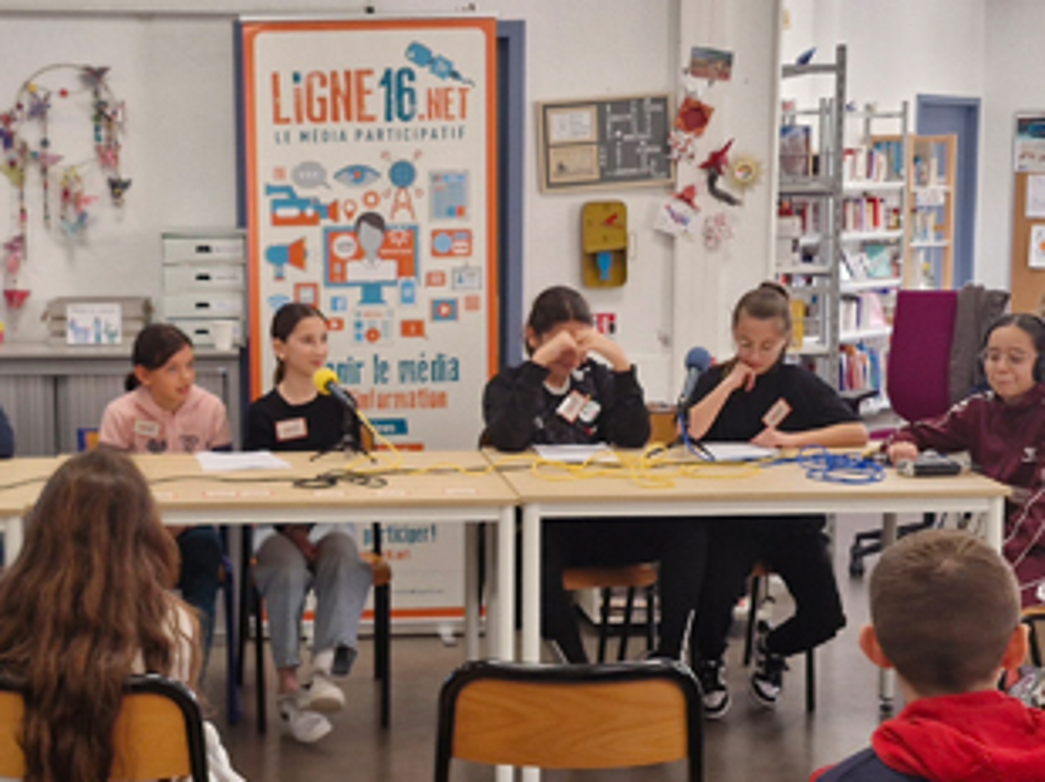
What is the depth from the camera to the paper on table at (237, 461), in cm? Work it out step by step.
Opposite edges: (197, 462), (290, 462)
Actual span across the view ≈ 24.2 cm
Apparent span = 290 - 197 = 93 px
Focal length ≈ 2080 px
Depth = focal length · actual span / apparent span = 2080 · 24.2 / 93 = 541.2 cm
